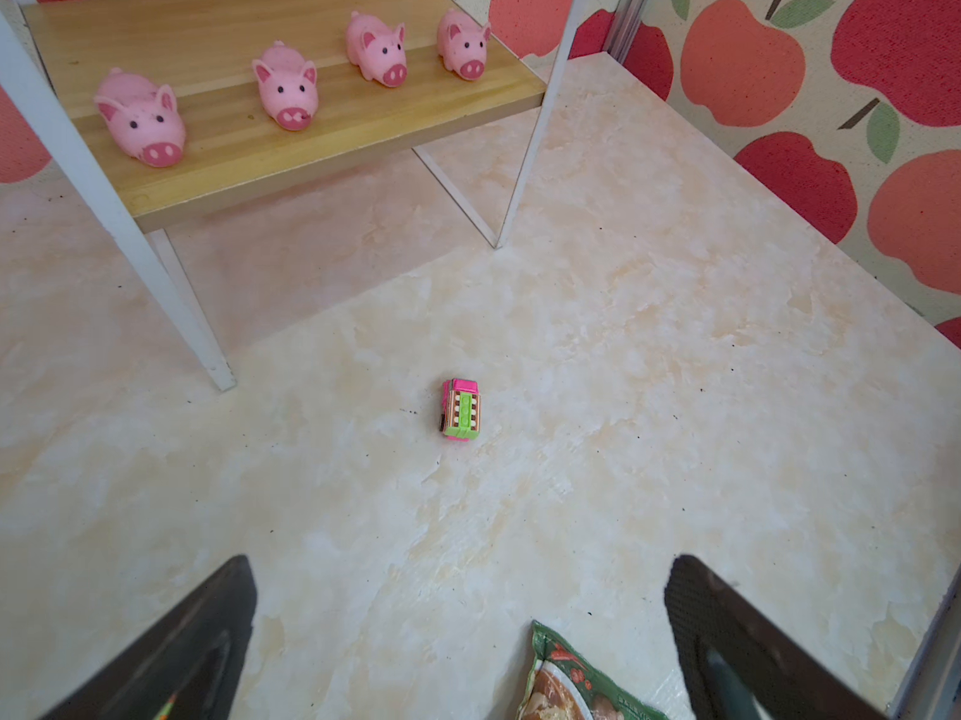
1. In this image, is the green-and-orange snack packet at (576, 684) less than 20 cm from the tips of the fingers? Format: JSON
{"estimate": false}
2. In this image, is the pink-and-green truck at (460, 411) less than 16 cm from the tips of the fingers? Format: JSON
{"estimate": false}
